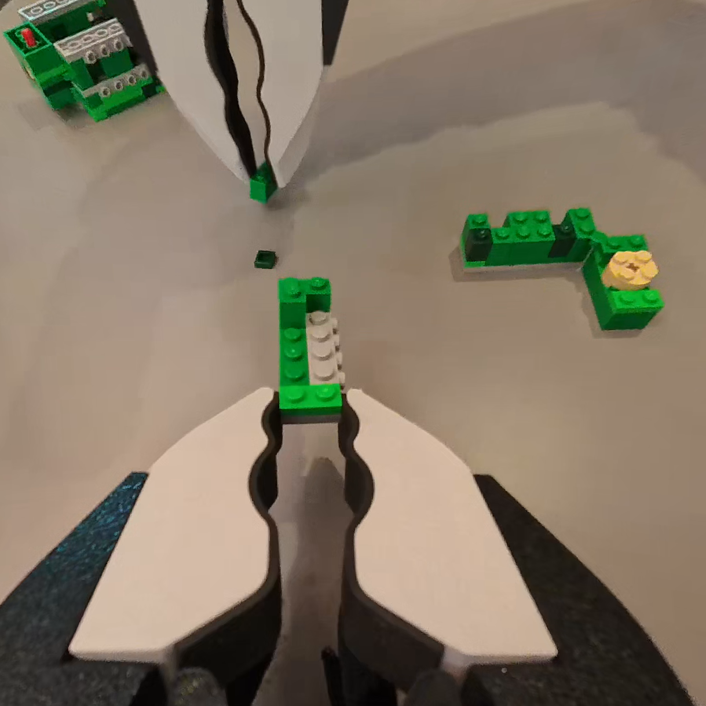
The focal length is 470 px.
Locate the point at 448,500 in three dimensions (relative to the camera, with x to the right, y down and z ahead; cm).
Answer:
(1.8, 2.9, 8.7)

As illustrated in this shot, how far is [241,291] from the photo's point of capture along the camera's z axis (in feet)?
0.678

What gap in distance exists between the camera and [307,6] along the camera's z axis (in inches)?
6.71

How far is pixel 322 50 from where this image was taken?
179 mm

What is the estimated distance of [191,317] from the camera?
0.198 meters

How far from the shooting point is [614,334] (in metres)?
0.194

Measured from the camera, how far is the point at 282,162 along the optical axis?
208 mm

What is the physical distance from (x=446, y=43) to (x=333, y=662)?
33.4 centimetres

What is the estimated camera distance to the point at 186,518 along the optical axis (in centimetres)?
7.8

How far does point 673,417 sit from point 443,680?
0.156 metres

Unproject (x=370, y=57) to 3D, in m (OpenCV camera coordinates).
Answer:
(0.007, -0.169, 0.310)

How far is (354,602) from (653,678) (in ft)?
0.130

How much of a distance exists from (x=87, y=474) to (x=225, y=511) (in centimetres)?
10.6

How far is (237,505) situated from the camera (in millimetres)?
82

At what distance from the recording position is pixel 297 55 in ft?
0.592

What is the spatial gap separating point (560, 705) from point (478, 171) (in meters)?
0.236

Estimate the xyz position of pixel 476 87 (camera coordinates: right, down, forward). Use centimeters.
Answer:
(6.4, -14.0, 29.0)
